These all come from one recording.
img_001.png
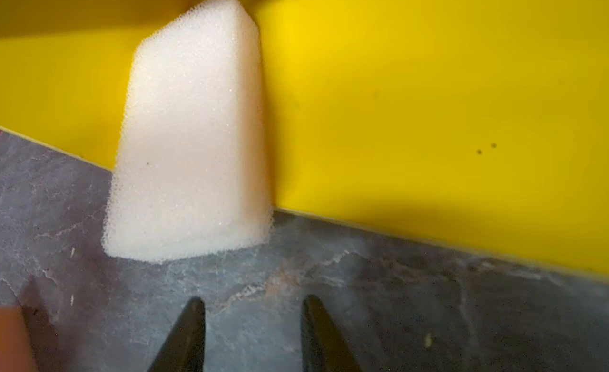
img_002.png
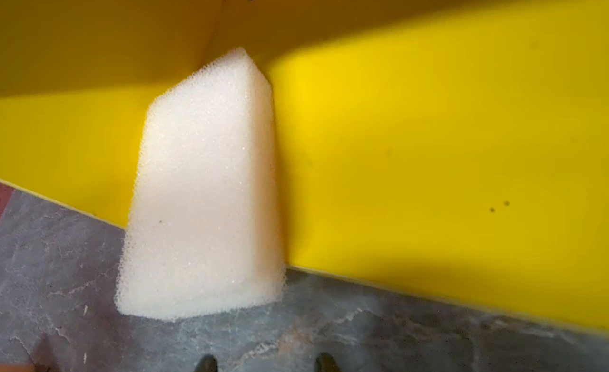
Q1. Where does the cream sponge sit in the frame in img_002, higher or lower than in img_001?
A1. Lower

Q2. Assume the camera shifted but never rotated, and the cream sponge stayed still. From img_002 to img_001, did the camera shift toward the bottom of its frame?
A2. Yes

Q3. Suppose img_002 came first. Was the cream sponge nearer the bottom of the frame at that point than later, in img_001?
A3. Yes

